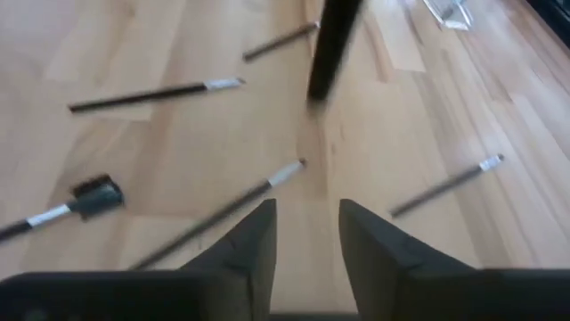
**State the lateral offset of the small flat-tip brush located at (215, 85) with respect to the gripper tips. Give it in centimetres. Use signs: + is right.**
-7.1

**How much space is there between your fingertips and the dark handle located at (16, 228)? Give it in centimetres.**
18.3

**Distance from the jaw tips to the small flat-tip brush located at (215, 85) along the approach axis? Give it in centimetres.**
17.1

